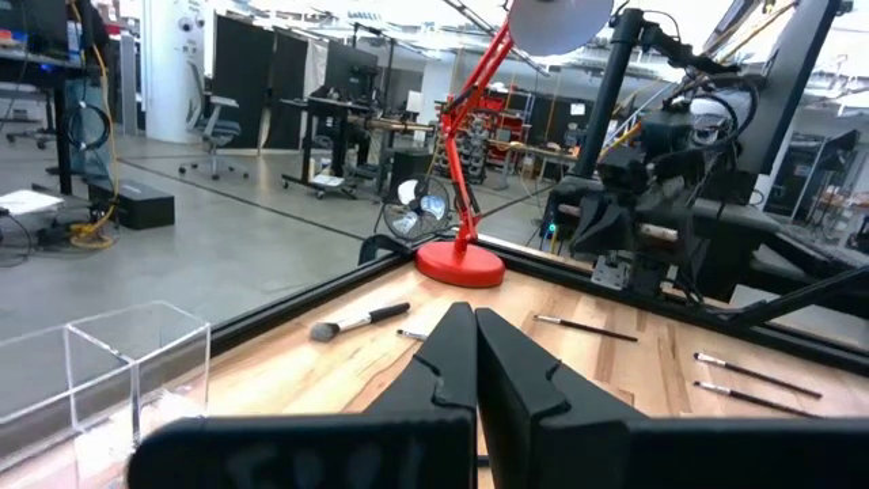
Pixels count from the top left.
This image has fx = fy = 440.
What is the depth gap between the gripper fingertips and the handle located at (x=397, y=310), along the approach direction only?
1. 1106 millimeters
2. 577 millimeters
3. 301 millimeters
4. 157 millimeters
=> 3
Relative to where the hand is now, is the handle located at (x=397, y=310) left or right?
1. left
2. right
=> 1
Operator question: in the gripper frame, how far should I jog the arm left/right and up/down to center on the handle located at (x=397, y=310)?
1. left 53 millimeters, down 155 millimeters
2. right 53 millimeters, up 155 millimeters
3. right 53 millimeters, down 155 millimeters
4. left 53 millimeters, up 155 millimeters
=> 1
